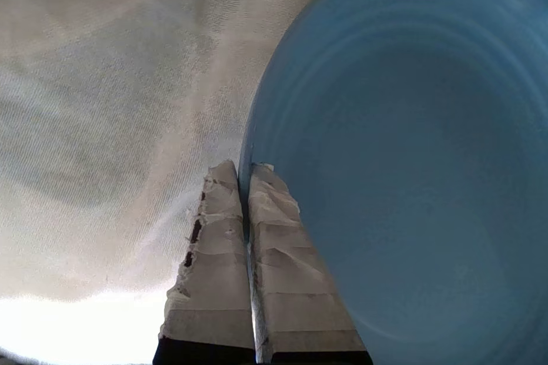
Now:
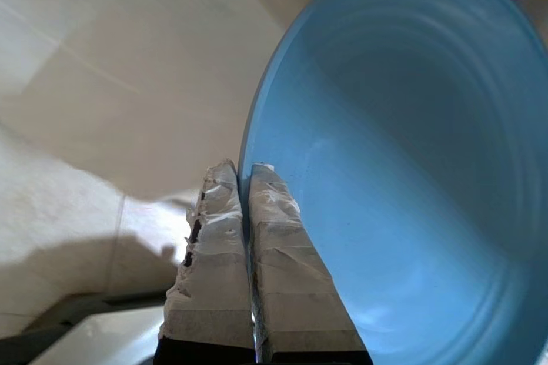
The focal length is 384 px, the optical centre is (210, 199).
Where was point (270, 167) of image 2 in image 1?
moved
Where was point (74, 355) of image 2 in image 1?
out of view
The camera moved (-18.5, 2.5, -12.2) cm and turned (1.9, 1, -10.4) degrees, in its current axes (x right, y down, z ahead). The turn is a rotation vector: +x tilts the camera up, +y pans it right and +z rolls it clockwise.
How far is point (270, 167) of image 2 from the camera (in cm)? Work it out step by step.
Match in image 1: it moved, so can't triangulate
Estimated depth ≈ 14.3 cm
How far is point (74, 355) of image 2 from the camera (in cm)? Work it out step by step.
Match in image 1: out of view, so can't triangulate
Estimated depth ≈ 46.1 cm
